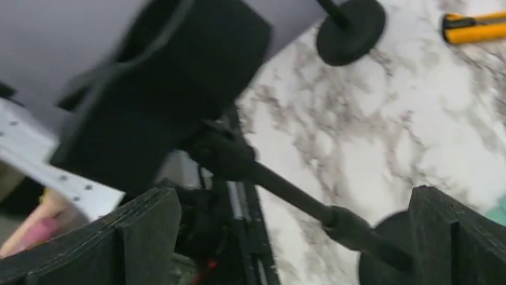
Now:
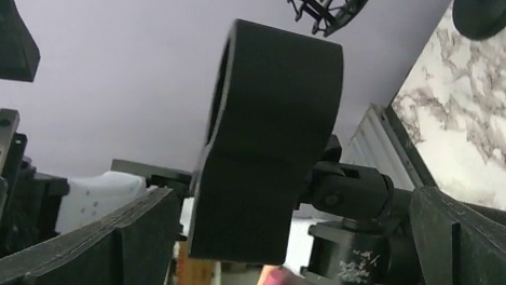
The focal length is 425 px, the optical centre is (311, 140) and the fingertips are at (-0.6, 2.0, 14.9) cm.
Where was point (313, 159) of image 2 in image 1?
[207, 110]
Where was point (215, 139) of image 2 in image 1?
[142, 60]
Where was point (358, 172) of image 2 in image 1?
[232, 135]
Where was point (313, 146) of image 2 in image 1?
[219, 100]
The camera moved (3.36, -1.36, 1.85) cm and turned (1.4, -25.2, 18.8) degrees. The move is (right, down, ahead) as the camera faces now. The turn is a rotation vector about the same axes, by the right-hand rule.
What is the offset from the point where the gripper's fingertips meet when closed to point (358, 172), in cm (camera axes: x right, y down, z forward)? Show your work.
In image 1: (232, 135)
Lens distortion: small
Corrected for the turn = (232, 135) rotated by (-1.4, 25.2, -18.8) degrees = (423, 140)
Parallax in x = 423 - 358 = 65 px
Pixels from centre = 423 - 311 = 112 px
Depth = (focal length * move right - pixels from centre * move ahead) / parallax = (425 * 3.36 - 112 * 1.85) / 65 = (1428 - 207.2) / 65 = 1220.8 / 65 = 18.8 cm
Right of the camera = (x - centre x) * depth / focal length = (358 - 311) * 18.8 / 425 = 2.1 cm
Down from the camera = (y - centre y) * depth / focal length = (172 - 140) * 18.8 / 425 = 1.4 cm
From the fingertips = (right, down, depth) - fingertips = (2.1, 1.4, 18.8) - (-0.6, 2.0, 14.9) = (2.7, -0.6, 3.9) cm
Would the fingertips close on that exact spot? no
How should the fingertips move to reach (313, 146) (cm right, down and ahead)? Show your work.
In image 1: (219, 100)
Lens distortion: small
Corrected for the turn = (219, 100) rotated by (-1.4, 25.2, -18.8) degrees = (399, 111)
Parallax in x = 399 - 313 = 86 px
Pixels from centre = 399 - 311 = 88 px
Depth = (focal length * move right - pixels from centre * move ahead) / parallax = (425 * 3.36 - 88 * 1.85) / 86 = (1428 - 162.8) / 86 = 1265.2 / 86 = 14.7 cm
Right of the camera = (x - centre x) * depth / focal length = (313 - 311) * 14.7 / 425 = 0.1 cm
Down from the camera = (y - centre y) * depth / focal length = (146 - 140) * 14.7 / 425 = 0.2 cm
From the fingertips = (right, down, depth) - fingertips = (0.1, 0.2, 14.7) - (-0.6, 2.0, 14.9) = (0.7, -1.8, -0.2) cm
Would the fingertips close on that exact spot? maybe
